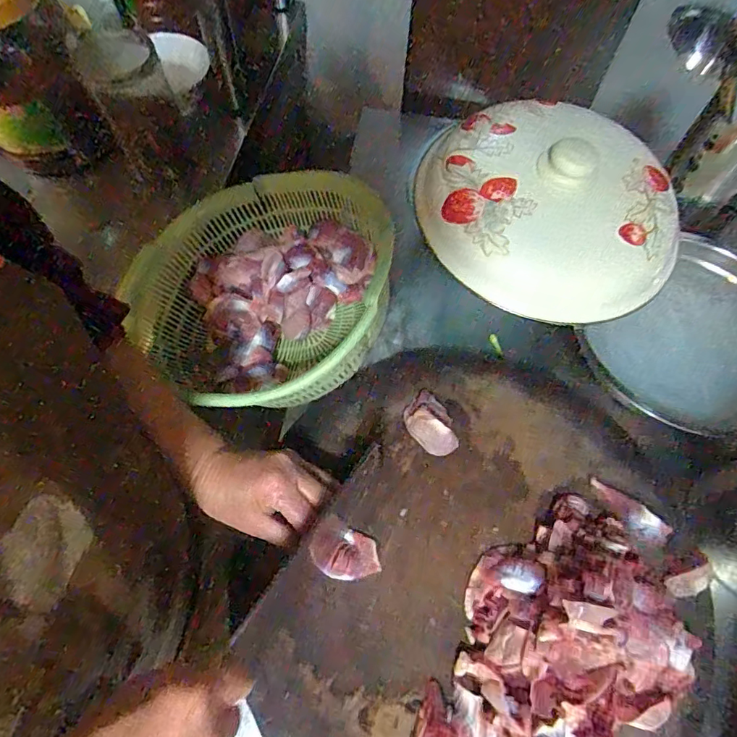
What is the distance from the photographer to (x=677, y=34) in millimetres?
424

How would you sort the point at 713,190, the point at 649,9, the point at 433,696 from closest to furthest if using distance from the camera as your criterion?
the point at 433,696
the point at 649,9
the point at 713,190

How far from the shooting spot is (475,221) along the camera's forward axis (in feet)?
1.492

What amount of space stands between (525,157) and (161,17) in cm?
51.3

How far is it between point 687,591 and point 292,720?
1.087 ft

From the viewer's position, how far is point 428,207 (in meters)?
0.484

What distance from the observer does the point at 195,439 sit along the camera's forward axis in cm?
39.3

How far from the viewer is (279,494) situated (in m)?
0.360

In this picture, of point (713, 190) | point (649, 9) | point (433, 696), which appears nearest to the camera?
point (433, 696)

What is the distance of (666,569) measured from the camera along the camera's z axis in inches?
15.86

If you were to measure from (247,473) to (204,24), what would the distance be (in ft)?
1.860

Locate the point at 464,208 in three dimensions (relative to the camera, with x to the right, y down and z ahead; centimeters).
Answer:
(9.1, -15.2, 46.1)

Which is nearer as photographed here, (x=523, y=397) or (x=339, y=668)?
(x=339, y=668)

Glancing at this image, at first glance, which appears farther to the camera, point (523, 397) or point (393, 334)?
point (393, 334)

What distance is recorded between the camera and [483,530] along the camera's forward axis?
420 millimetres

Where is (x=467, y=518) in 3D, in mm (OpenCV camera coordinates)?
(87, 132, 424)

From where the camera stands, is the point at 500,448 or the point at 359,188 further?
the point at 359,188

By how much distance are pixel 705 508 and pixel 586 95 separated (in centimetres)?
44.4

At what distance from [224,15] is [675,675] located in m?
0.785

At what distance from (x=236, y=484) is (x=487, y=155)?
389 mm

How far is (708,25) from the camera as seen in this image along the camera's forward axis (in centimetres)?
40.6

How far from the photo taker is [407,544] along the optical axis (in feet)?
1.355

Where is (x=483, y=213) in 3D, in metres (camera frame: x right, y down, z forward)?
(0.108, -0.145, 0.454)
